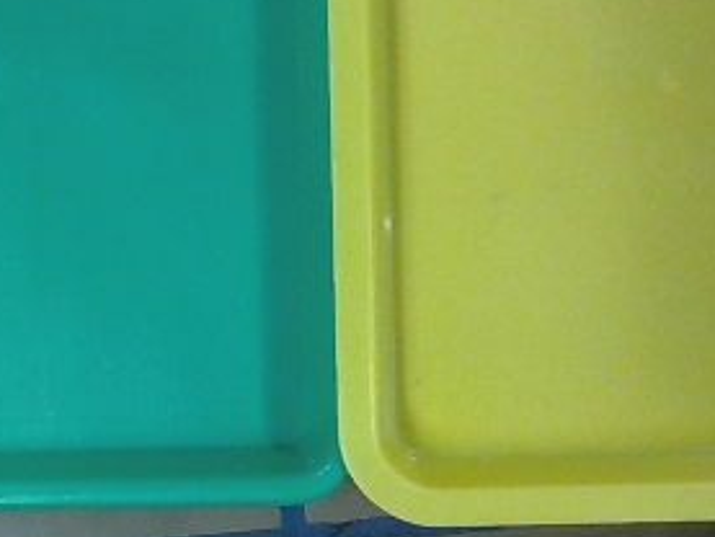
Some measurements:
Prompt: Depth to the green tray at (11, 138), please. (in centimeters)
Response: Looks like 46.6 cm.

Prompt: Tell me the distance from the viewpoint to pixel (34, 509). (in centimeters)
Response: 45.7 cm, roughly.

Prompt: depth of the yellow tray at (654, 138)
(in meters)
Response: It's roughly 0.489 m from the lens.

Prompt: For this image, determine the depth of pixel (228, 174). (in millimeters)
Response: 472 mm from the camera.

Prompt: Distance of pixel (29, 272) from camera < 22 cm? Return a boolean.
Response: False

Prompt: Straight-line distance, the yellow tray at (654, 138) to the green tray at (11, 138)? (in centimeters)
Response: ~24.9 cm

